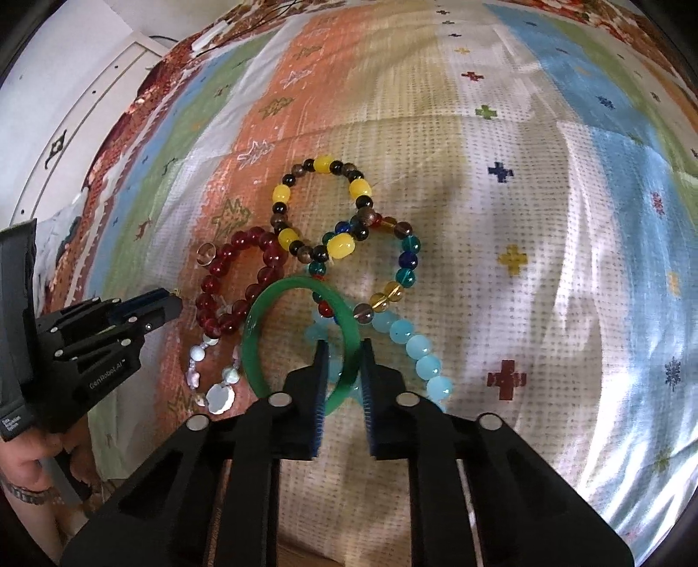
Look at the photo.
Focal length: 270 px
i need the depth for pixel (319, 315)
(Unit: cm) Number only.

13.8

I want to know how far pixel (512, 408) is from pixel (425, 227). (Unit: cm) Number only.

10.1

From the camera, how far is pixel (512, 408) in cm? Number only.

9.6

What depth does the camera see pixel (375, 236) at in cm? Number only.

14.4

